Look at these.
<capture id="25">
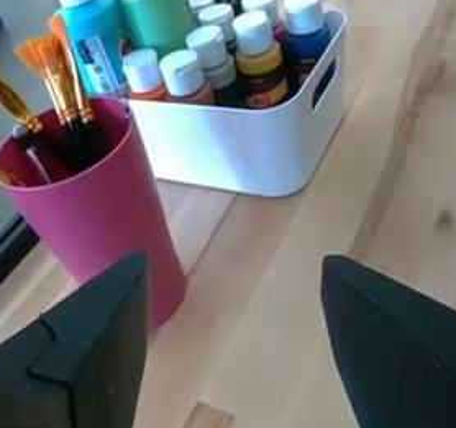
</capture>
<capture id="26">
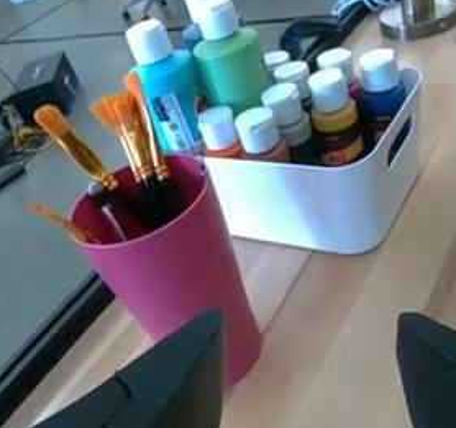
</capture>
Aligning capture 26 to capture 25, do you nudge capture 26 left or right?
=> left
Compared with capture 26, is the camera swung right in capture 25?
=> yes
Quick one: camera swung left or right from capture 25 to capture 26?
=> left
